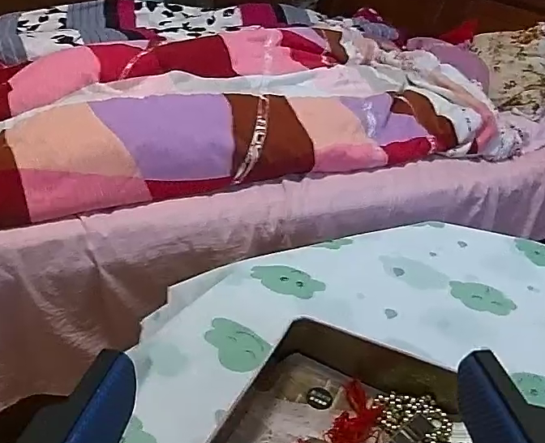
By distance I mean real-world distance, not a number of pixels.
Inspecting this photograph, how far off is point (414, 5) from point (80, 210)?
197.2 centimetres

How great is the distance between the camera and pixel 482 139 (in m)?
1.230

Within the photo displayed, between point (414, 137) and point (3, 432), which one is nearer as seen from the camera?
point (3, 432)

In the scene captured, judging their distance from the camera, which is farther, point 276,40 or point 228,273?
point 276,40

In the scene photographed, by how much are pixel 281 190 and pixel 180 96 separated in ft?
0.865

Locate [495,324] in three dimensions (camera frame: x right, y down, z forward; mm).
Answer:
(202, 94, 415)

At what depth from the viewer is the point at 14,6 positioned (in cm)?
255.2

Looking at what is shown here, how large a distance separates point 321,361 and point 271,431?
70mm

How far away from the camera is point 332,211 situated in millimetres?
954

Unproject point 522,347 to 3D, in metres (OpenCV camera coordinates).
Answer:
(0.220, 0.112, 0.391)

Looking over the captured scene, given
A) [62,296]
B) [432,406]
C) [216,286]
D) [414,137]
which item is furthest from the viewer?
[414,137]

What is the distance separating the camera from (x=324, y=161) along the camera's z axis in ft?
3.299

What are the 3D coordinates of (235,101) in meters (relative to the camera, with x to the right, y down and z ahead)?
(-0.073, -0.236, 0.961)

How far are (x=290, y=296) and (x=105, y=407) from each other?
323mm

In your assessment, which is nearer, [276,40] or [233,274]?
[233,274]

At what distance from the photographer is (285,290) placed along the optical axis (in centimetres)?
42.3

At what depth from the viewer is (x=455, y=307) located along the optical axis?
0.433 metres

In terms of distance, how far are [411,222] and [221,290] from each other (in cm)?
73.5

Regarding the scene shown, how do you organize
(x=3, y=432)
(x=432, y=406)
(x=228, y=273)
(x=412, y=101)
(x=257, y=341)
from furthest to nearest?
1. (x=412, y=101)
2. (x=3, y=432)
3. (x=228, y=273)
4. (x=257, y=341)
5. (x=432, y=406)

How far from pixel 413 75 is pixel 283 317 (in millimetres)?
1235

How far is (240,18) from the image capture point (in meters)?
2.052

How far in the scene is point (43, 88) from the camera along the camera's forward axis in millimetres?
931

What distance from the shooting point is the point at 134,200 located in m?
0.806
